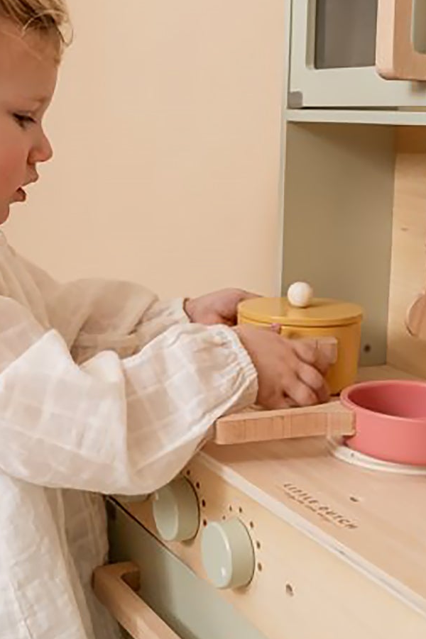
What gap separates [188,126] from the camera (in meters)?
1.70

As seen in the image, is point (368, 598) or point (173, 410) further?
point (173, 410)

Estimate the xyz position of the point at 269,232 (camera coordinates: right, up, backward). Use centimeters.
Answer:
(8, 12, -153)

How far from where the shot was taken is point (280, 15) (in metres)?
1.45

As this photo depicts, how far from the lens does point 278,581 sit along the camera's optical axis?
2.61ft

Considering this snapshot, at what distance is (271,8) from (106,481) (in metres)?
0.83

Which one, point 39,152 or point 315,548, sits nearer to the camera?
point 315,548

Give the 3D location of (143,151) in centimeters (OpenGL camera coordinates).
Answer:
(-12, 28, -186)

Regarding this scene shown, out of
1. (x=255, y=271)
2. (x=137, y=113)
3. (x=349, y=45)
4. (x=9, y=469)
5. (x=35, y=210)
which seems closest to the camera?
(x=9, y=469)

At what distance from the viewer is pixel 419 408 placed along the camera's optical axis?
98 centimetres

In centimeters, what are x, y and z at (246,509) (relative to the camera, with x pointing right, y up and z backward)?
(2, -14, -83)

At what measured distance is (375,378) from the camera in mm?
1166

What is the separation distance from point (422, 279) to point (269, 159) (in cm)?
40

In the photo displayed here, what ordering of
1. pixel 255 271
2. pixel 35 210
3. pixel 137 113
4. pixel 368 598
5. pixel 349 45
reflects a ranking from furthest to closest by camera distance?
pixel 35 210 → pixel 137 113 → pixel 255 271 → pixel 349 45 → pixel 368 598

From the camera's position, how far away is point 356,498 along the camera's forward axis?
0.81m

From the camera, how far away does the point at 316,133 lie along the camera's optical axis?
1146mm

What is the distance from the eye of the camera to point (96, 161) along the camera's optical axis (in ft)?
6.79

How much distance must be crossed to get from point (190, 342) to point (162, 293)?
92 centimetres

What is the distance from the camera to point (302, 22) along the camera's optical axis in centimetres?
111

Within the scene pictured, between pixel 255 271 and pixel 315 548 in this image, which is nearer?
pixel 315 548

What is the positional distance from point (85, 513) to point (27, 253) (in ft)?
5.11

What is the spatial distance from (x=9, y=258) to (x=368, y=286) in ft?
1.36

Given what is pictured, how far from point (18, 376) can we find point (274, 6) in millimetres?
802
